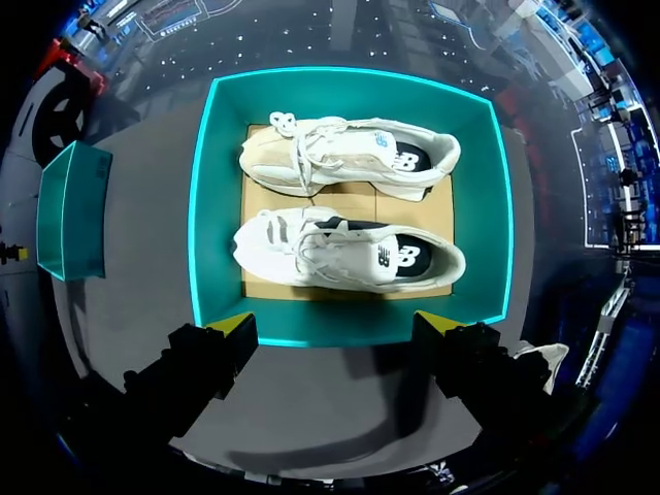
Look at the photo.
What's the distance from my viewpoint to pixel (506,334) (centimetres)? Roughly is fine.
36 centimetres
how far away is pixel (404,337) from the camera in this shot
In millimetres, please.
199 millimetres
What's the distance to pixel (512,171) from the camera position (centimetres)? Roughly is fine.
36 centimetres
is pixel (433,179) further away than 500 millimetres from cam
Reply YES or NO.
NO
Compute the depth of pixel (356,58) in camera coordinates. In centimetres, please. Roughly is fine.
34 centimetres
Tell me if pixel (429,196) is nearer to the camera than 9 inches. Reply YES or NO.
NO
